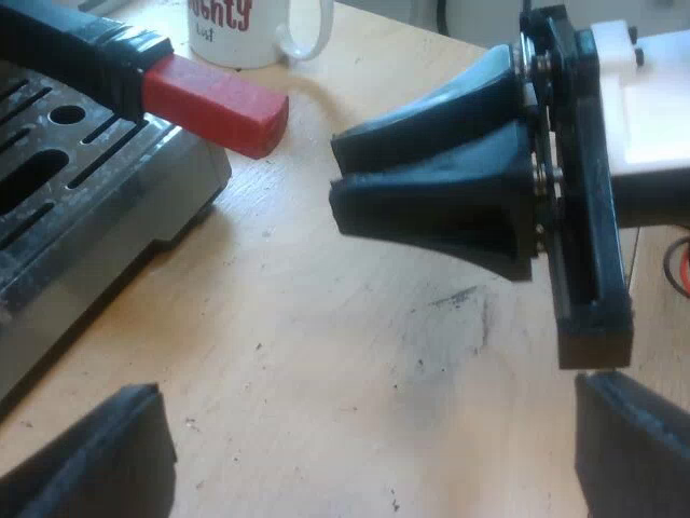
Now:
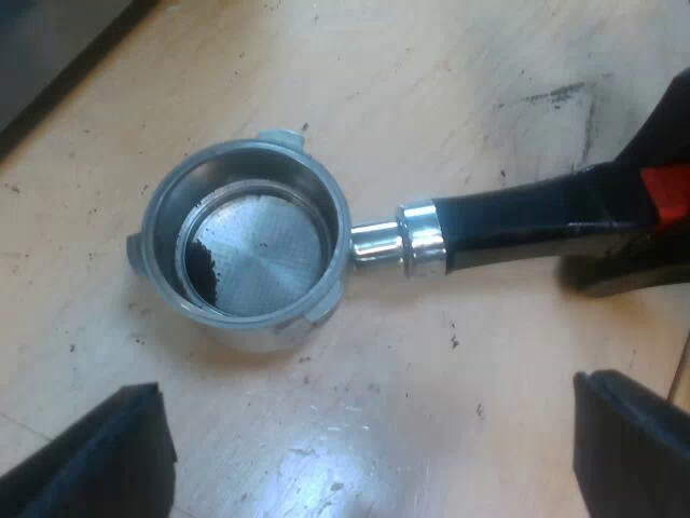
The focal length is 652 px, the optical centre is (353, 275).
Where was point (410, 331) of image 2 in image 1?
[357, 500]
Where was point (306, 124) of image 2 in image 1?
[260, 344]
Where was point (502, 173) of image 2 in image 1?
[420, 361]
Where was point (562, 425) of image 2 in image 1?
out of view
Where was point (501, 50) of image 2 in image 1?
[409, 270]
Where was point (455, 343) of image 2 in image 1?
[396, 505]
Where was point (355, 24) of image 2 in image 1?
[294, 266]
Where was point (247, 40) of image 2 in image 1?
[211, 288]
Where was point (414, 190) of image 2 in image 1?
[350, 383]
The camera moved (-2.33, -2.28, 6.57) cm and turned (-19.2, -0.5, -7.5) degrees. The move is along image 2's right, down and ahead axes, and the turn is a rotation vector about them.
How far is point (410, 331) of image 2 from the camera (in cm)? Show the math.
Match in image 1: (357, 500)
Lens distortion: small
With the camera's turn undone = (357, 500) rotated by (19.2, 0.5, 7.5) degrees = (348, 273)
Disparity in x = 348 − 410 = -62 px
Pixels from centre = 348 − 353 = -5 px
Depth = (focal length × move right − pixels from centre × move ahead) / disparity = (652 × (-2.33) − (-5) × 6.57) / (-62) = (-1519.16 − (-32.85)) / (-62) = -1486.31 / (-62) = 24.0 cm
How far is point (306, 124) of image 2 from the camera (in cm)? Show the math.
Match in image 1: (260, 344)
Lens distortion: small
With the camera's turn undone = (260, 344) rotated by (19.2, 0.5, 7.5) degrees = (270, 110)
Disparity in x = 270 − 306 = -36 px
Pixels from centre = 270 − 353 = -83 px
Depth = (focal length × move right − pixels from centre × move ahead) / disparity = (652 × (-2.33) − (-83) × 6.57) / (-36) = (-1519.16 − (-545.31)) / (-36) = -973.85 / (-36) = 27.1 cm
